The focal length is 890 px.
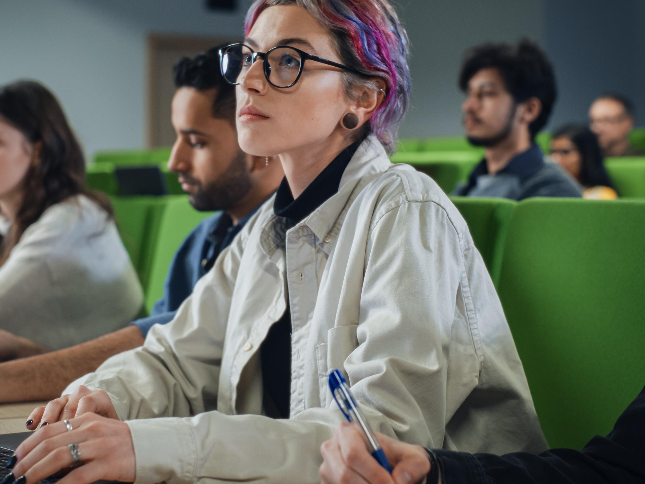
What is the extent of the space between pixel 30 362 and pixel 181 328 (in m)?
0.26

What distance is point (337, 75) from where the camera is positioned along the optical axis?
44.9 inches

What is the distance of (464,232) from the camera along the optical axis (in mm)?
1070

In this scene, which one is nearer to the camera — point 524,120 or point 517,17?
point 524,120

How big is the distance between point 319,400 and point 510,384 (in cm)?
22

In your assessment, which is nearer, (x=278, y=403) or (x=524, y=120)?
(x=278, y=403)

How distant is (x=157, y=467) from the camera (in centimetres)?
85

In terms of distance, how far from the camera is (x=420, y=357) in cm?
93

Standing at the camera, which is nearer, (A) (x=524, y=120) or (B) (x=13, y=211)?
(B) (x=13, y=211)

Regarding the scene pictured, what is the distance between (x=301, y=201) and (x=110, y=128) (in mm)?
8420

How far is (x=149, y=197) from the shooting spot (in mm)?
2446

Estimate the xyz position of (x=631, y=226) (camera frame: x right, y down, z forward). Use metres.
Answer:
(0.40, -0.02, 1.17)

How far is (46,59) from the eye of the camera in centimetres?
878

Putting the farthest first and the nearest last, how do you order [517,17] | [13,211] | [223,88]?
[517,17] → [13,211] → [223,88]

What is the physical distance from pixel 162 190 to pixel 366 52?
59.4 inches

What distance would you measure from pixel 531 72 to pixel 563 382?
219 cm

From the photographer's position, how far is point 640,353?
112 cm

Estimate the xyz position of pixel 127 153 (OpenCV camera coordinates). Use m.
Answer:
(-1.41, -0.64, 6.33)

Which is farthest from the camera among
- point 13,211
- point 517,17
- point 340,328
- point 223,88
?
point 517,17

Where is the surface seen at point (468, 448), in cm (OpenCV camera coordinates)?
(17, 24, 104)

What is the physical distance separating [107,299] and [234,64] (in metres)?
0.90

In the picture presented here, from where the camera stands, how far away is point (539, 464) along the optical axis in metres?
0.91

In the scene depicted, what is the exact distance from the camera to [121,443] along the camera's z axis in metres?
0.86
